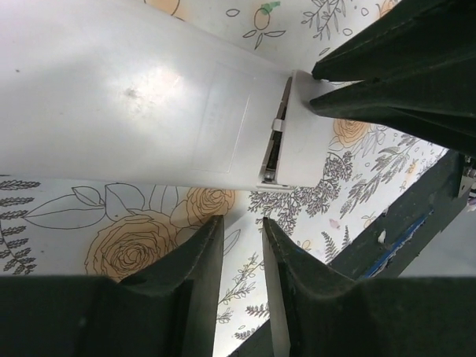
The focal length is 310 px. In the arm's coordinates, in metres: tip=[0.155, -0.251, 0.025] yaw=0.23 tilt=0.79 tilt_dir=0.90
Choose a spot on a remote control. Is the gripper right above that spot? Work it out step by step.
Remote control: at (142, 97)
Spot straight below the gripper: (230, 215)
Gap right in the picture ≈ -0.045 m
Gap up in the picture ≈ 0.065 m
Picture right, in the arm's axes = (cos(yaw), sin(yaw)) = (cos(0.23), sin(0.23)) = (0.974, 0.228)
Picture up, in the arm's axes = (-sin(yaw), cos(yaw)) = (-0.228, 0.974)
Move = gap right · picture right + gap up · picture up = -0.045 · (0.974, 0.228) + 0.065 · (-0.228, 0.974) = (-0.059, 0.053) m
Goal = tip + move = (0.155, -0.251) + (-0.059, 0.053) = (0.096, -0.198) m
Length of the move = √((-0.059)² + 0.053²) = 0.079 m
Lined up (within 0.02 m)? 0.079 ≥ 0.02, so no
